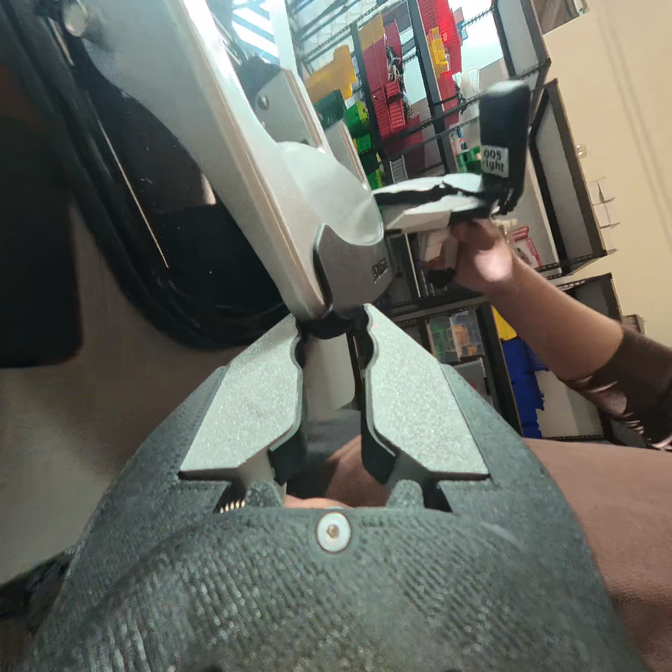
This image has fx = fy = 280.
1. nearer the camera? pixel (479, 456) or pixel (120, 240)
pixel (479, 456)
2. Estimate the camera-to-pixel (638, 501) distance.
20.0 centimeters
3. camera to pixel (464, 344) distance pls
210.3 centimeters
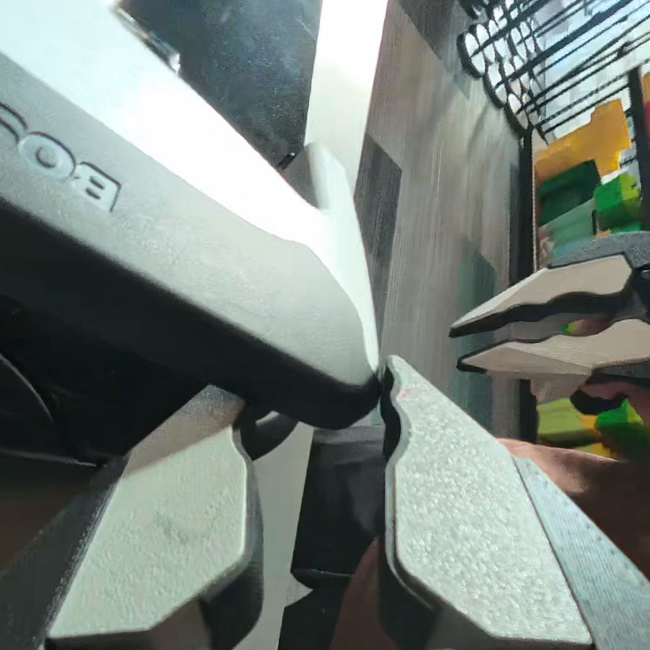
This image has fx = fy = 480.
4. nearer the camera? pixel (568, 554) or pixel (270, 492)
pixel (568, 554)
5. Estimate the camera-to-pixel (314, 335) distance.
11.4 centimeters
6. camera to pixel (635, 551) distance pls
22.9 centimeters
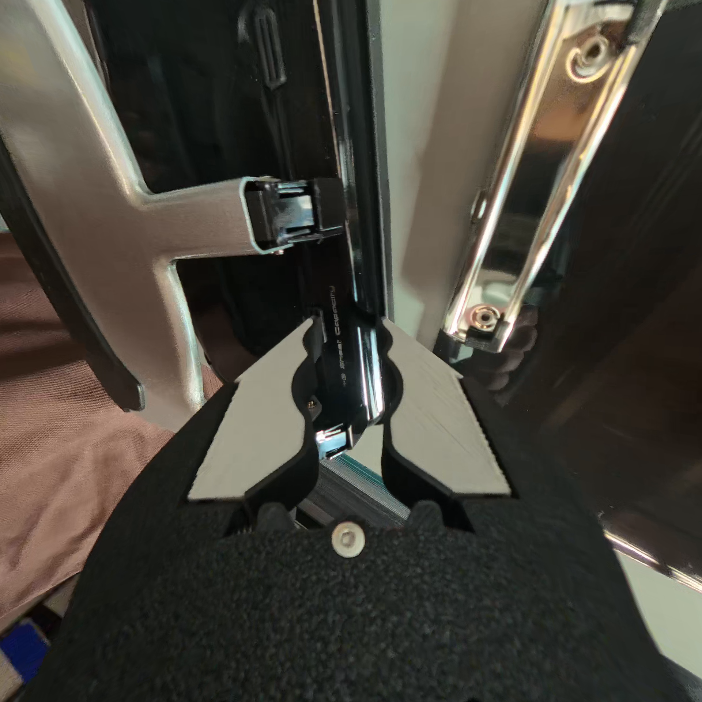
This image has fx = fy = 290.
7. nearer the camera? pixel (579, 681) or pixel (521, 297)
pixel (579, 681)
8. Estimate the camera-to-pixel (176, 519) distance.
5.8 centimeters
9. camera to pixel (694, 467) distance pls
12.4 centimeters
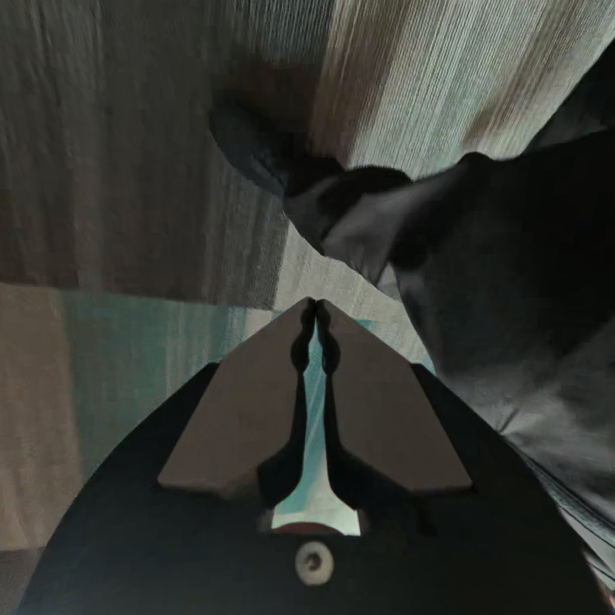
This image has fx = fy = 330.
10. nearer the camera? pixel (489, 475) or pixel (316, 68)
pixel (489, 475)
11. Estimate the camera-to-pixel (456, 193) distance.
34.4 centimeters
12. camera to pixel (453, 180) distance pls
35.8 centimeters
